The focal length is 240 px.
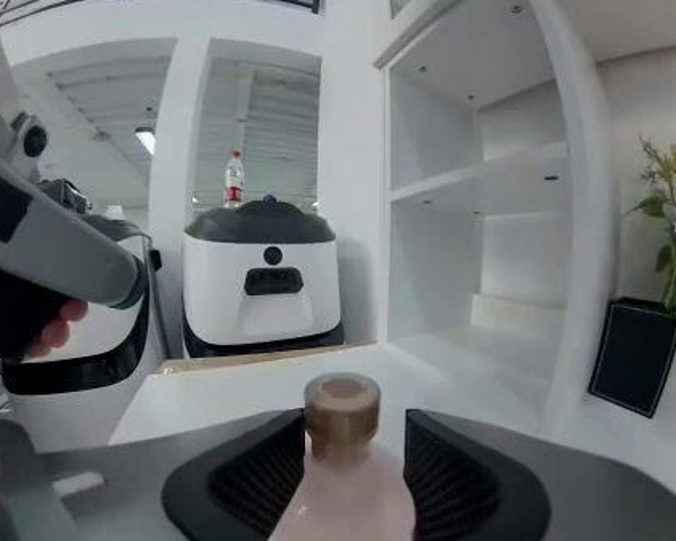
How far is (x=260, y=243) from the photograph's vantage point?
0.516 meters

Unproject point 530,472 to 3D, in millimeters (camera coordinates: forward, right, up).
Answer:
(36, 47, -49)

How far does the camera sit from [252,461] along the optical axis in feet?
0.188

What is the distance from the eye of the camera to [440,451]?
0.198 feet

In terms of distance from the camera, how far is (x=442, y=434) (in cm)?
6.3

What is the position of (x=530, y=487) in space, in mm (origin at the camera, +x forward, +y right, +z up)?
(32, 43, -49)

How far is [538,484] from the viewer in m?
0.032

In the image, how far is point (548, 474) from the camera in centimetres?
3.4

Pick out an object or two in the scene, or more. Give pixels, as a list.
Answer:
- container (341, 533)

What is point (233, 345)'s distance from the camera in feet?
1.646

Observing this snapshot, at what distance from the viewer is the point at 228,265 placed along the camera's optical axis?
1.619 ft
